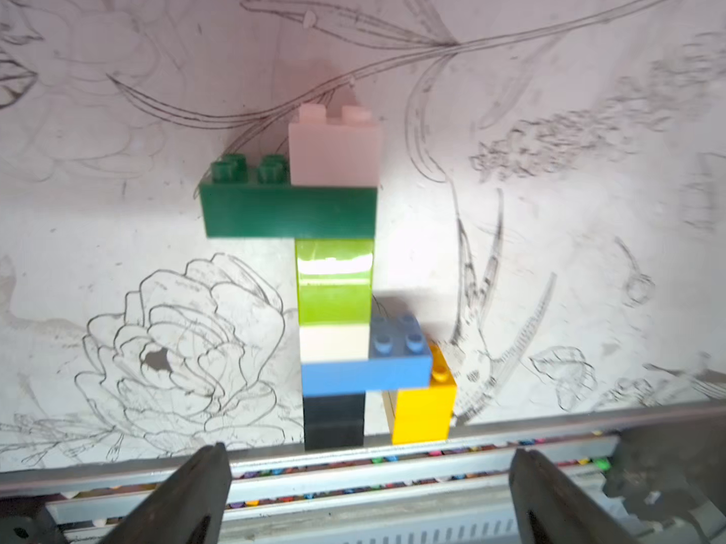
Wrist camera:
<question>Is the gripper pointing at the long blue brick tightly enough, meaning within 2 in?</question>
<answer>yes</answer>
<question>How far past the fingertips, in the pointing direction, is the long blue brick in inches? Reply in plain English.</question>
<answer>The along-axis distance from the fingertips to the long blue brick works out to 2.6 in.</answer>
